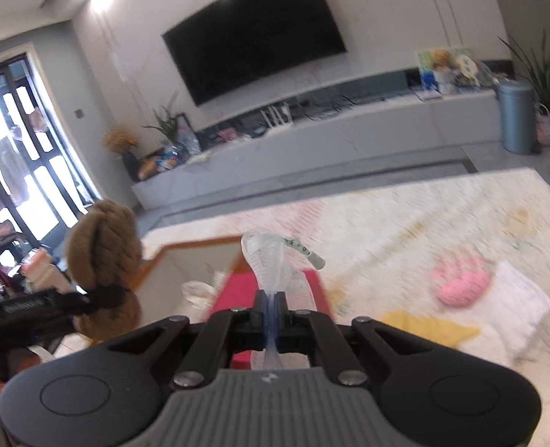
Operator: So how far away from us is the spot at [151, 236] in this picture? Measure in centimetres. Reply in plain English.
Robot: Along the camera's viewing axis, the spot at [151, 236] is 88.9 centimetres out.
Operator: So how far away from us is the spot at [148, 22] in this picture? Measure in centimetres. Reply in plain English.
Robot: Along the camera's viewing axis, the spot at [148, 22] is 168.6 centimetres out.
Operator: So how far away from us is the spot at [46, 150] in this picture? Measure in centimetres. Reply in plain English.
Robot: Along the camera's viewing axis, the spot at [46, 150] is 211.8 centimetres out.
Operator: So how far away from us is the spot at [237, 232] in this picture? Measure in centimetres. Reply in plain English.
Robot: Along the camera's viewing axis, the spot at [237, 232] is 68.6 centimetres out.
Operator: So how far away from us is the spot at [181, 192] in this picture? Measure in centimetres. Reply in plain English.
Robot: Along the camera's viewing axis, the spot at [181, 192] is 234.1 centimetres out.
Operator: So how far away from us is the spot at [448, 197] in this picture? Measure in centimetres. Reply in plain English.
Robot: Along the camera's viewing axis, the spot at [448, 197] is 48.2 centimetres out.
